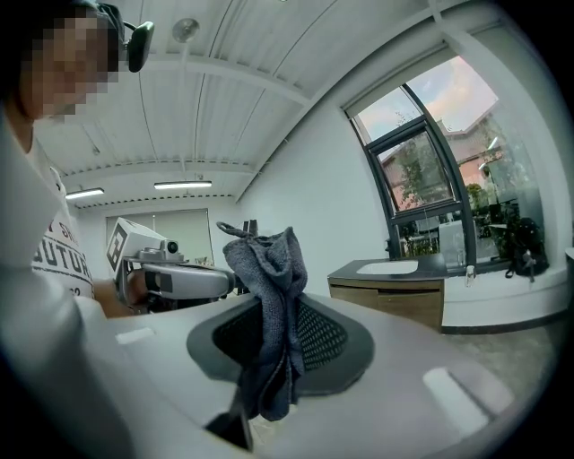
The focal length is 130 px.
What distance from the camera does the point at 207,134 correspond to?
5.659 ft

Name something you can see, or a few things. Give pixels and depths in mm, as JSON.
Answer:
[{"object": "fabric", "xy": [265, 268], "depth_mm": 88}]

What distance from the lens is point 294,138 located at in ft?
6.509

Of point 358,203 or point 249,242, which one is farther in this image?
point 358,203

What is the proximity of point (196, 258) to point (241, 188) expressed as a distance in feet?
8.080

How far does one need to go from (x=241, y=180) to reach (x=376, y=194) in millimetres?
3200

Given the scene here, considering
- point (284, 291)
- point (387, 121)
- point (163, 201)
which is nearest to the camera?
point (284, 291)

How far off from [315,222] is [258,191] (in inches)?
71.58

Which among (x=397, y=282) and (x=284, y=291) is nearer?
(x=284, y=291)

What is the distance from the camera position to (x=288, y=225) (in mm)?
2314

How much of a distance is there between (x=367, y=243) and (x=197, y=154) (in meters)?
3.001

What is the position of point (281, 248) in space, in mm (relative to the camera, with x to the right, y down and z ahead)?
(-2, 17, 96)

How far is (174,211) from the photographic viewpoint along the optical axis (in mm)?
3385

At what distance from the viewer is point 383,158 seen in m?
1.260

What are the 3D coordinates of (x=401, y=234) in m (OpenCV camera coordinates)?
(1.316, 0.104, 1.233)

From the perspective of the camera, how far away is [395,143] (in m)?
1.109

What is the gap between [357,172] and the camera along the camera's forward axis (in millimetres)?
1273

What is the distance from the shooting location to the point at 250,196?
350.6 cm
